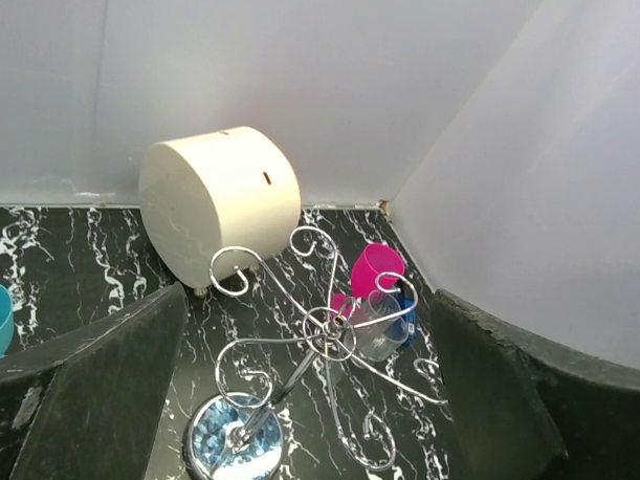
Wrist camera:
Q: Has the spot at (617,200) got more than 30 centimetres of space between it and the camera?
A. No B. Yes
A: B
